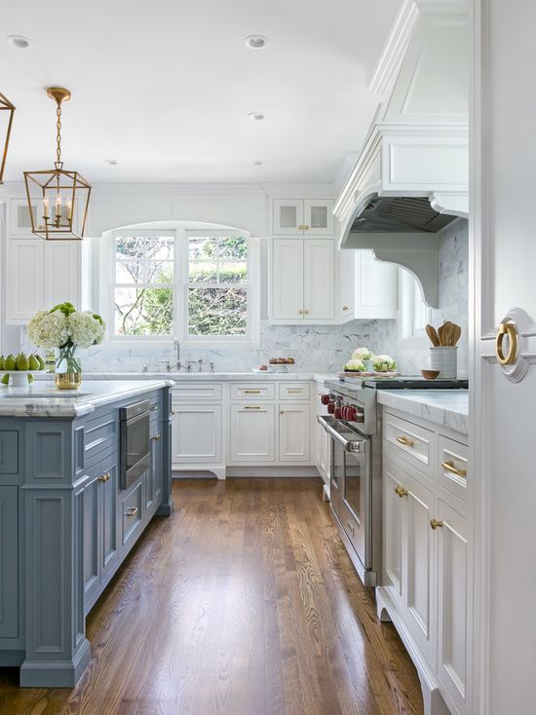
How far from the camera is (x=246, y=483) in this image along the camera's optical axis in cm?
466

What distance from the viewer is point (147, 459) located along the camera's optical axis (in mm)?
3084

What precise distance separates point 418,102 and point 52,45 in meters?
2.05

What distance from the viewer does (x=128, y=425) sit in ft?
8.30

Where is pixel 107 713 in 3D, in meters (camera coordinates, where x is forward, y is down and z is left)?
(1.61, 1.05, 0.47)

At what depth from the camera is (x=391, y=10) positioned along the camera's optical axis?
263 centimetres

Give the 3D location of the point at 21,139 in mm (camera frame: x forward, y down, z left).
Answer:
(4246, -1695, 1915)

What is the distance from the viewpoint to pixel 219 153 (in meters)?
4.48

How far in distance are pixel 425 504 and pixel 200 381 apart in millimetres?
3292

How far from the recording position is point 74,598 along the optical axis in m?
1.79

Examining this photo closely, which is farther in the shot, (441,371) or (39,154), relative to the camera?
(39,154)

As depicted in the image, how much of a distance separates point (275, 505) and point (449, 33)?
303 centimetres

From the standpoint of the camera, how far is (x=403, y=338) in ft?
13.4

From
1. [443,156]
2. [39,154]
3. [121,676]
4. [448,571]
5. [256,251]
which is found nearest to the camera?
[448,571]

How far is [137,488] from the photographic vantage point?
9.57ft

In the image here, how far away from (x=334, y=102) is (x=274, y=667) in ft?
10.8

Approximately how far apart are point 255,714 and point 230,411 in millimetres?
3284

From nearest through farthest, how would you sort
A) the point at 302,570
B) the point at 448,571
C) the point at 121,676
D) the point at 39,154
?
the point at 448,571 → the point at 121,676 → the point at 302,570 → the point at 39,154

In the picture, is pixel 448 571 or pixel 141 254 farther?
pixel 141 254

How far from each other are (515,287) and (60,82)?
10.9 feet

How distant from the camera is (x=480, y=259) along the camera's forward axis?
1.08m

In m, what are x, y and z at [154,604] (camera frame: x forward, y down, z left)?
(2.33, 1.06, 0.49)
